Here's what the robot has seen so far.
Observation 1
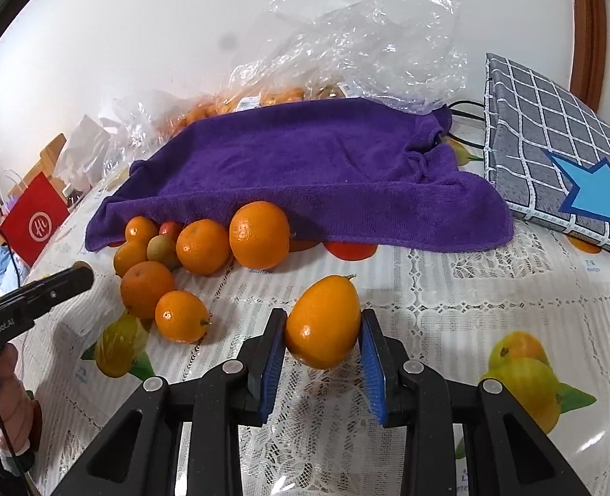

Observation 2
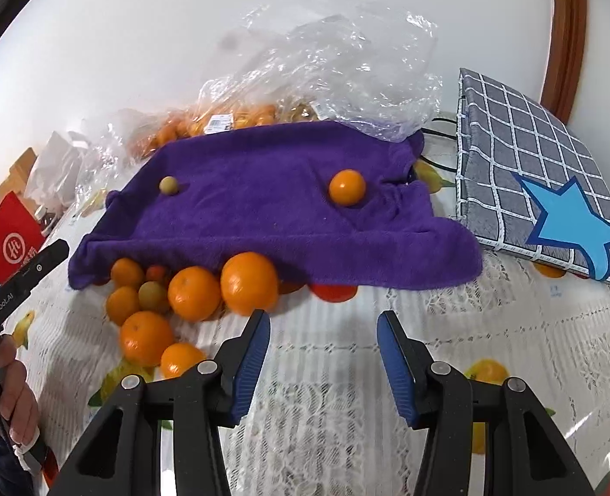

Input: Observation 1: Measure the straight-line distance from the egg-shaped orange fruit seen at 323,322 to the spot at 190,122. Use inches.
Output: 19.0
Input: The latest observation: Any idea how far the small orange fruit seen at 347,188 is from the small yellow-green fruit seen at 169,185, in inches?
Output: 8.3
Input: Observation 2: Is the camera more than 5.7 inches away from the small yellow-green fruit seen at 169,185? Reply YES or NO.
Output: YES
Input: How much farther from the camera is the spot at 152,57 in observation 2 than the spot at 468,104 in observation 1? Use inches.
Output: 2.9
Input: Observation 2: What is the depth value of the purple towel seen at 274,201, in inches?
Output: 10.2
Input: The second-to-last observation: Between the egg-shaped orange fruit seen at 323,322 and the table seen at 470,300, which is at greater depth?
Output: table
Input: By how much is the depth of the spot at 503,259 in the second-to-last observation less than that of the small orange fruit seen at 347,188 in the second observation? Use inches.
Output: 3.4
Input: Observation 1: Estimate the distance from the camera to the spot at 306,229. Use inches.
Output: 7.1
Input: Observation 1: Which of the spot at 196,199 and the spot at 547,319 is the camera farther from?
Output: spot at 196,199
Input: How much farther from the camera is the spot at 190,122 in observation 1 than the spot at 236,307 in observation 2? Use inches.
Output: 10.4
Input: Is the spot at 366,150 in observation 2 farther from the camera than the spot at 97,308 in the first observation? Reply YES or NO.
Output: YES
